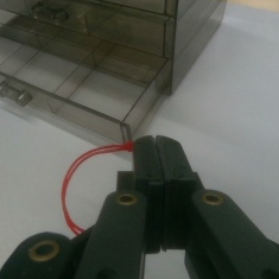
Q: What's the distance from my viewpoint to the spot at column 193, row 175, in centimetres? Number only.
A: 8.2
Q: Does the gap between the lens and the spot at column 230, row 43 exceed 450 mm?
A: no
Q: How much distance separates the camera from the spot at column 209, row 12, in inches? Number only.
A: 9.1
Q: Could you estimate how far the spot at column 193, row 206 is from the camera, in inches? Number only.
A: 2.8
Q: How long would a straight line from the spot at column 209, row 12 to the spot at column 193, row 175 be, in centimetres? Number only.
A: 20.0
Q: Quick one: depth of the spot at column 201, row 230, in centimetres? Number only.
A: 6.5
